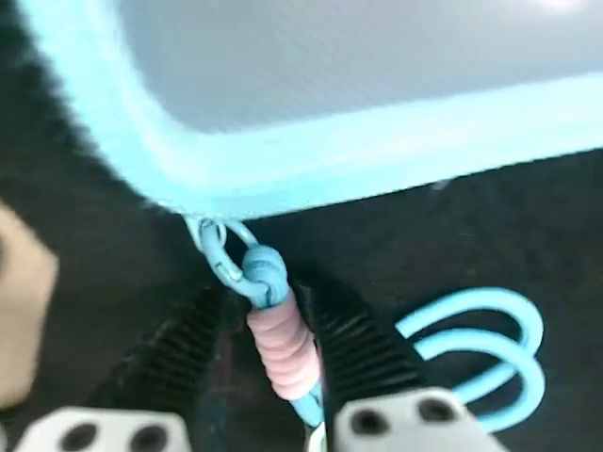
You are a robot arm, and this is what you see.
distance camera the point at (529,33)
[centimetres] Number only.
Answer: 9.8
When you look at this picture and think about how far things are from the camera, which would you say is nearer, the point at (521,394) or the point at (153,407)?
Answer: point at (153,407)
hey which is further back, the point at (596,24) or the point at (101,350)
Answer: point at (101,350)
